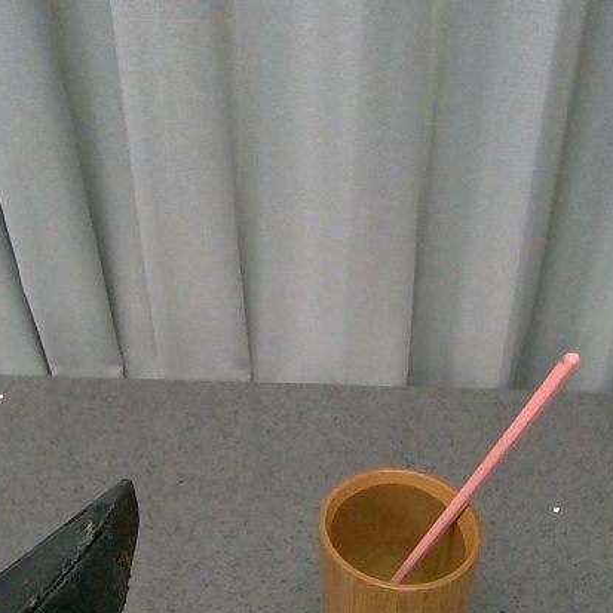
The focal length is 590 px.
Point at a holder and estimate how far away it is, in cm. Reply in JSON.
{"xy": [397, 601], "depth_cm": 27.3}
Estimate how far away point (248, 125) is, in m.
0.53
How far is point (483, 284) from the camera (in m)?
0.60
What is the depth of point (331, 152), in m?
0.53
